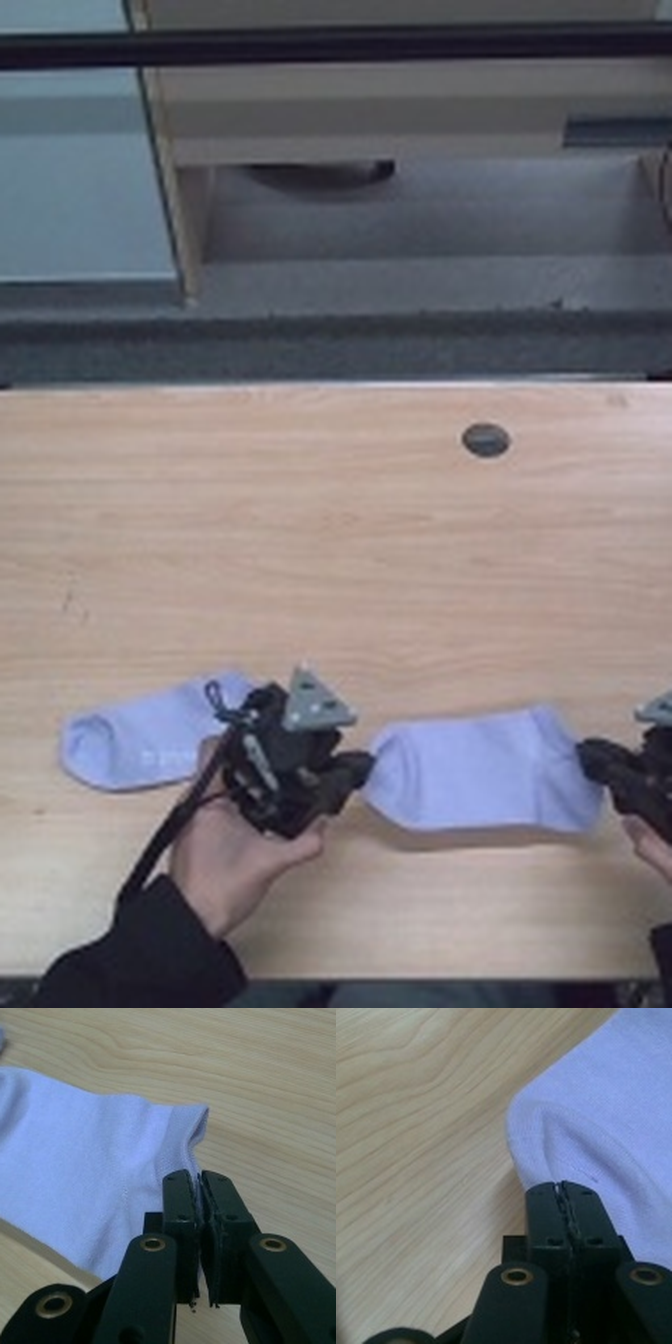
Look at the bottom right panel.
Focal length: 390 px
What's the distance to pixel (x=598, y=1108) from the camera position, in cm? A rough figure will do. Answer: about 14 cm
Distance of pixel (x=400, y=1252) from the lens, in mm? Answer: about 147 mm
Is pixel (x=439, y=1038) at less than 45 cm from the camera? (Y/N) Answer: Y
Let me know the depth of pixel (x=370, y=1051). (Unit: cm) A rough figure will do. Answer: about 19 cm
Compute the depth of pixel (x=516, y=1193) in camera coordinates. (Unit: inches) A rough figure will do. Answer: about 6 in
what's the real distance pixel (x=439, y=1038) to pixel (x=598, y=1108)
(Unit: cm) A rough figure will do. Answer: about 10 cm
